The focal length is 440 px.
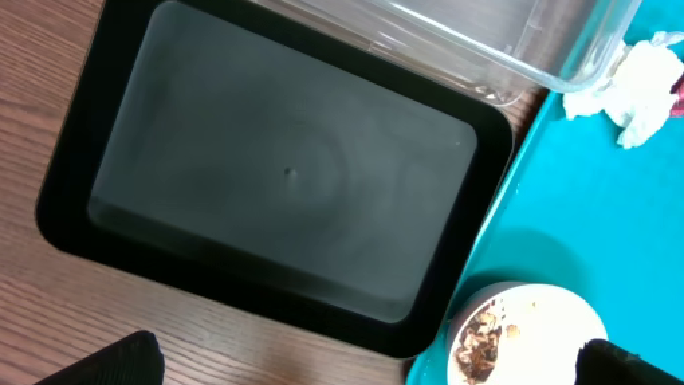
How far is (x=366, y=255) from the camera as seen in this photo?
0.329 metres

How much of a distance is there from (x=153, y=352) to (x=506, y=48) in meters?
0.312

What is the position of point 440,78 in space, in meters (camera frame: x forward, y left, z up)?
(0.322, -0.074, 0.085)

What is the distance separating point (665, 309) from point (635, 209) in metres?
0.093

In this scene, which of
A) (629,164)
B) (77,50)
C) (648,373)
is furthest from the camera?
(629,164)

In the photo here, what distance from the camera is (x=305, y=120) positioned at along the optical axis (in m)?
0.317

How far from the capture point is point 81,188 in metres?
0.309

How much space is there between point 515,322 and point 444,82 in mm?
190

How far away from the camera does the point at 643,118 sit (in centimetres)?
30.0

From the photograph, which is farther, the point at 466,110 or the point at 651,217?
the point at 651,217

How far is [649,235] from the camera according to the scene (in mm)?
339

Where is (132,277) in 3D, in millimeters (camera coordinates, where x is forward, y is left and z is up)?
(324, 151, -61)

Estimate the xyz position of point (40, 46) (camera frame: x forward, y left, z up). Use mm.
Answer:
(307, 201, 98)

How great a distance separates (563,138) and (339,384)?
0.853 ft

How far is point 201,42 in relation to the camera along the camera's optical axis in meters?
0.309

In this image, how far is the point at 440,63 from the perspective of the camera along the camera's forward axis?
31.8cm

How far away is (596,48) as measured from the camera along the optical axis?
22.8 cm

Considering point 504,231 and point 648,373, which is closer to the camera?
point 648,373

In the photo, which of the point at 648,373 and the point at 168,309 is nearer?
the point at 648,373

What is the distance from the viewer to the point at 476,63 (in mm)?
308

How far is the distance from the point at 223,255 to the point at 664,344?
0.374 m

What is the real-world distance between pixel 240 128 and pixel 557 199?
0.247 metres

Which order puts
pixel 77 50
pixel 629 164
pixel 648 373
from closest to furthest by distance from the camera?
pixel 648 373 < pixel 77 50 < pixel 629 164
